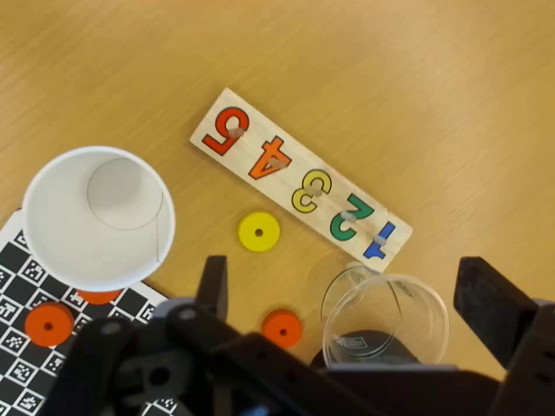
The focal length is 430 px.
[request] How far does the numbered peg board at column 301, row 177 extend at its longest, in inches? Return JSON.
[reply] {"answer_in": 8.5}
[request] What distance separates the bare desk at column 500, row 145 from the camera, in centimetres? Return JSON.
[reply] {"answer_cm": 40.8}
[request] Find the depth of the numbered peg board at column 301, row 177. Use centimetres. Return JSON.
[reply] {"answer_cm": 37.1}
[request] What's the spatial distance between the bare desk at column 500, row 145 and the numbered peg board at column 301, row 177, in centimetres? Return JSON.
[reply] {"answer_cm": 19.9}
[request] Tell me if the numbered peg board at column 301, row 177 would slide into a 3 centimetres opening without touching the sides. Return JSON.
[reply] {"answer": false}
